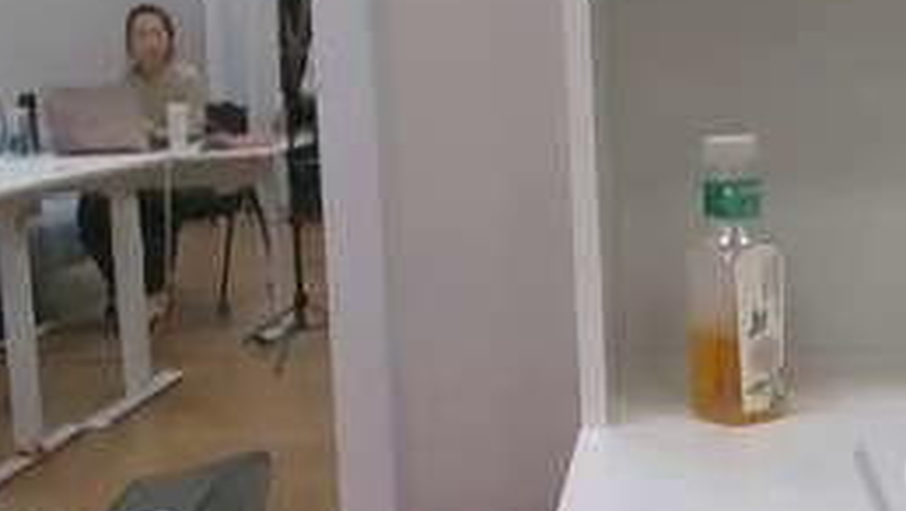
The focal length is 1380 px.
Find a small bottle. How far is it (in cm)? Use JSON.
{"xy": [739, 386], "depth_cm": 97.0}
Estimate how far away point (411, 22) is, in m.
1.223
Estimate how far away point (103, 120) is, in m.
4.798
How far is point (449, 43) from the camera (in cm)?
122.1
